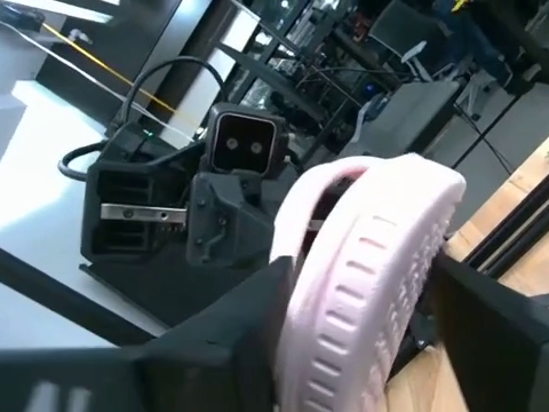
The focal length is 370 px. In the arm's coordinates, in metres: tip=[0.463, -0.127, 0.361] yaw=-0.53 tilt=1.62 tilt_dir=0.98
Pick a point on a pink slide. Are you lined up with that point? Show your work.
Pink slide: at (378, 242)
Going straight down, the gripper lands at: (366, 269)
Offset right in the image ~ 0.014 m
Offset up in the image ~ -0.024 m (measured in the arm's xy plane; from this camera angle, the point appears above the landing spot)
Image right, in the arm's axes = (cos(yaw), sin(yaw)) = (cos(-0.53), sin(-0.53)) = (0.863, -0.506)
Image up, in the arm's axes = (-sin(yaw), cos(yaw)) = (0.506, 0.863)
Move = offset right * image right + offset up * image up = 0.014 * (0.863, -0.506) + (-0.024) * (0.506, 0.863) = (0.000, -0.028) m
Target = tip + move = (0.463, -0.127) + (0.000, -0.028) = (0.463, -0.155) m
Distance to move = sqrt(0.000**2 + (-0.028)**2) = 0.028 m
Lined up (within 0.02 m)? 0.028 >= 0.02, so no
